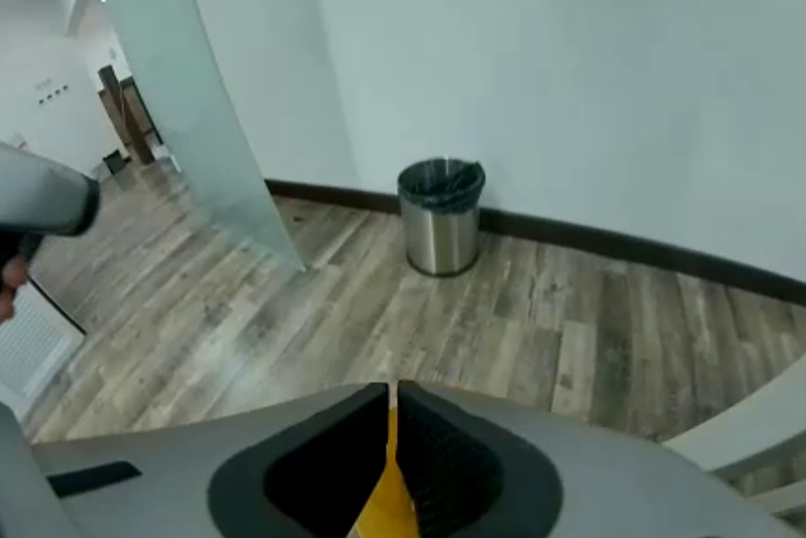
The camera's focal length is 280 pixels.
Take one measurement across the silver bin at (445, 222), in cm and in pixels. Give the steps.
Physical size: about 37.3 cm
Edges: (441, 158), (441, 276)
Size in the image = 276 - 158 = 118 px
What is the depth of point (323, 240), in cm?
111.4
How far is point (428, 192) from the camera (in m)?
0.90
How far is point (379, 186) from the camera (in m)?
1.12
